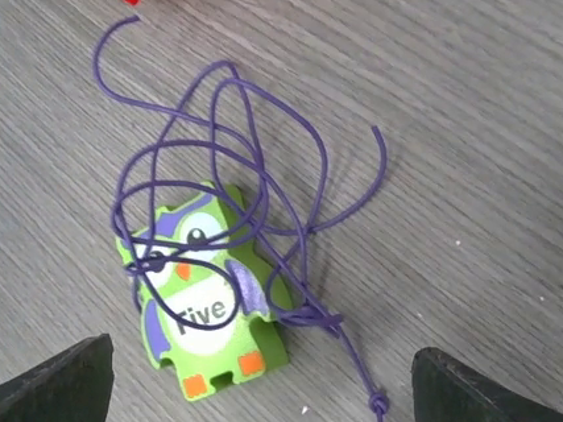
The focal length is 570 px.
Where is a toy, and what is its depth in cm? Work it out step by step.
Location: (219, 356)
Edge pixels: (173, 208), (235, 382)
Apparent span = √((235 − 173)² + (382 − 208)²) = 185 px
True span ≈ 6.5 cm
Distance from the camera = focal length × true span ÷ apparent span = 570 × 6.5 ÷ 185 = 20.0 cm
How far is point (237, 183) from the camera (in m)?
0.212
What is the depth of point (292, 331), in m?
0.204
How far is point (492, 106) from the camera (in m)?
0.170
